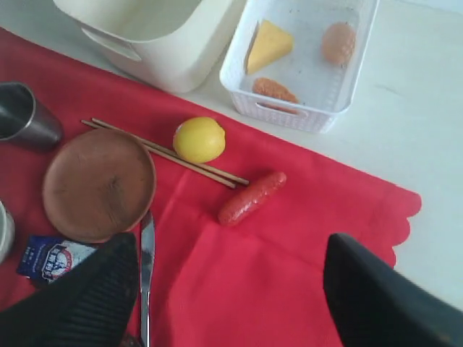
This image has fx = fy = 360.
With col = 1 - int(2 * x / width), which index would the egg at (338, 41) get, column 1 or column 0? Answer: column 0
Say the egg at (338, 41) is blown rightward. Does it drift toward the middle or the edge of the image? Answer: the edge
